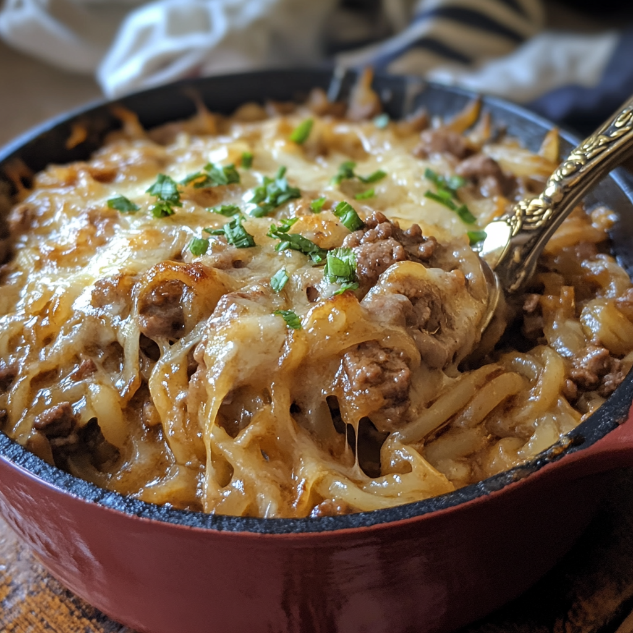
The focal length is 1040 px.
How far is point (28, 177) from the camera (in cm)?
42.3
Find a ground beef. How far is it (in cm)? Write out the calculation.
Position in the image: (380, 381)
Edges: (362, 342), (400, 423)
Apparent size = √((400 − 362)² + (423 − 342)²) = 89 px
True size ≈ 2.6 cm
Distance = focal length × true size ÷ apparent size = 1040 × 2.6 ÷ 89 = 30.4 cm
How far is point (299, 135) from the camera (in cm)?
42.8
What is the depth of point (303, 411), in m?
0.309
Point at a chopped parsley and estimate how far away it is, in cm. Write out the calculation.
Position in the image: (295, 242)
Edges: (270, 228), (324, 258)
Apparent size = √((324 − 270)² + (258 − 228)²) = 62 px
True size ≈ 2.0 cm
Distance = focal length × true size ÷ apparent size = 1040 × 2.0 ÷ 62 = 33.5 cm
